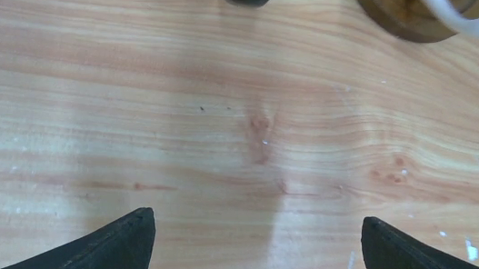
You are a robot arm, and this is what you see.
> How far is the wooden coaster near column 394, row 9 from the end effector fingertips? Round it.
About 0.15 meters.
